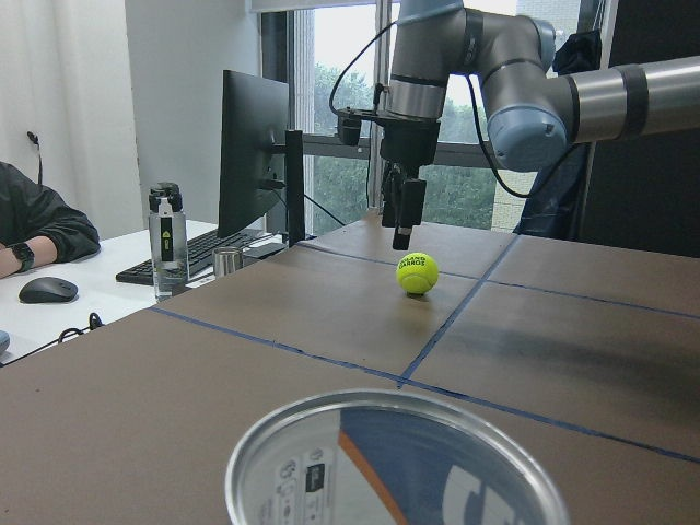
- Report the depth value at the spot at (432, 55).
- approx. 576 mm
- Estimate, in the real 3D scene, the distance from the spot at (432, 55) to the spot at (408, 385).
- approx. 372 mm
- I want to know how far the spot at (601, 482) is from the camera.
- approx. 420 mm
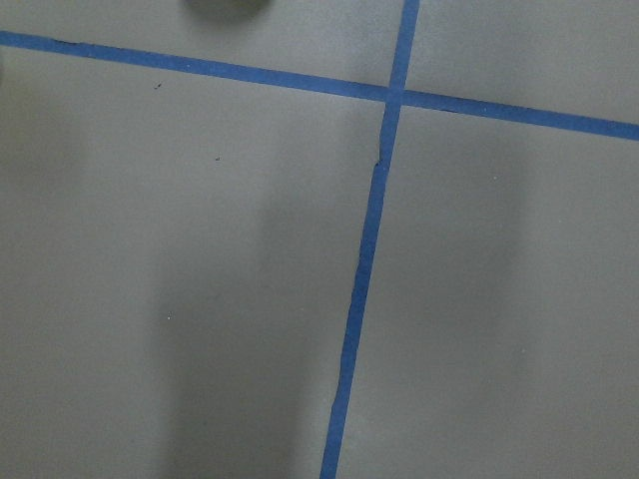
- Report the depth value at the spot at (99, 260).
- approx. 314 mm
- Estimate, in the real 3D scene, the distance from the spot at (44, 293) to the spot at (471, 325).
- approx. 288 mm
- I want to know how far the spot at (573, 291) is from the camera.
- approx. 293 mm
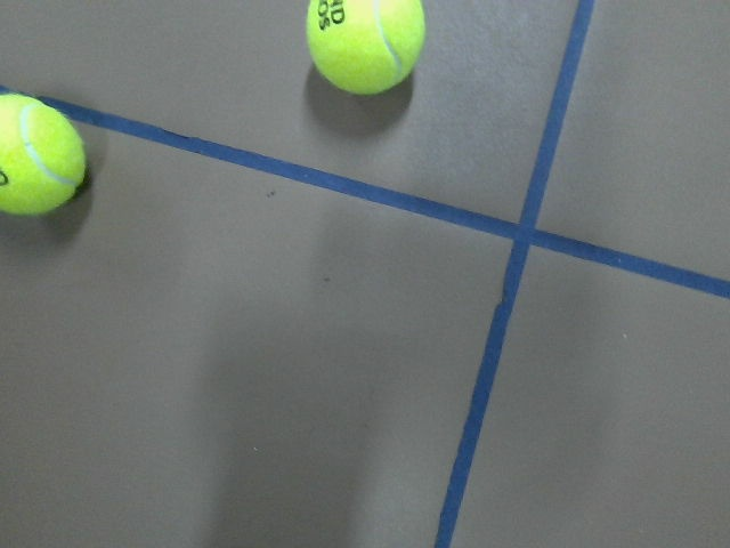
- Report the depth value at the spot at (49, 96).
- approx. 354 mm
- Estimate, in the real 3D scene, the distance from the spot at (384, 98) to the spot at (201, 70).
- approx. 124 mm
- I want to know how far the spot at (137, 336) is from the camera.
- approx. 337 mm
